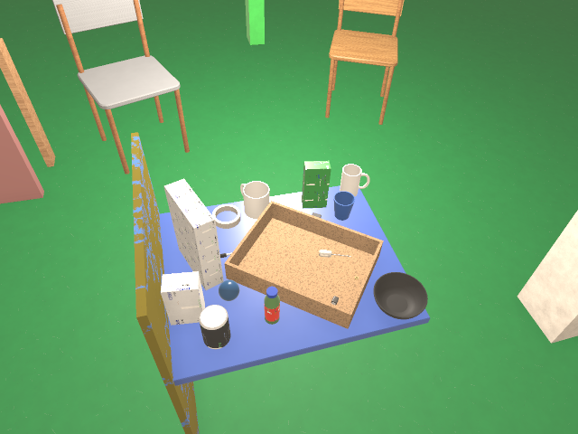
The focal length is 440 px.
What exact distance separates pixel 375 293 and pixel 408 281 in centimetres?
11.9

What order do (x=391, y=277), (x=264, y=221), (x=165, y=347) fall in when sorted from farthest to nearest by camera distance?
(x=264, y=221) → (x=391, y=277) → (x=165, y=347)

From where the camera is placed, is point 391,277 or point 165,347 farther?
point 391,277

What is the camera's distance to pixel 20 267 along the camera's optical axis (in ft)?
6.997

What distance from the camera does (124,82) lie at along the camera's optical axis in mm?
2439

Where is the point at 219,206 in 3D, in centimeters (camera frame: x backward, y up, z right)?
(-154.1, 3.6, -23.9)

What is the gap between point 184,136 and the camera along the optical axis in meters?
2.685

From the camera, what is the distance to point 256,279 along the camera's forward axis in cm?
128.8

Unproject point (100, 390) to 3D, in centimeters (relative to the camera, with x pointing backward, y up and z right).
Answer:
(-173.4, -66.8, -72.5)

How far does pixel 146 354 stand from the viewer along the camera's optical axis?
1.837m

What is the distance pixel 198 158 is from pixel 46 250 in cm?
96.7

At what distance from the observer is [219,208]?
153.8 centimetres

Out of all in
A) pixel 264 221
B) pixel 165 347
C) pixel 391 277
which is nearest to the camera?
pixel 165 347

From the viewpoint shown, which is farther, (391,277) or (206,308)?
(391,277)

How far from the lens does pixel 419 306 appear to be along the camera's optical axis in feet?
4.185

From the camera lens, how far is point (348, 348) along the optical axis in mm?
1869

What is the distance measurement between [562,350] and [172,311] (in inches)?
66.89

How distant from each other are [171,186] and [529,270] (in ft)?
6.092

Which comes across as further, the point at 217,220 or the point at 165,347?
the point at 217,220

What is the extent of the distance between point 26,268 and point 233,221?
1.241 metres

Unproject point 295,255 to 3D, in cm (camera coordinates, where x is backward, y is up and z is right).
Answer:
(-142.4, -12.5, 2.3)

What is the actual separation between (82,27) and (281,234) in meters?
1.736

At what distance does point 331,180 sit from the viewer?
2.626 meters
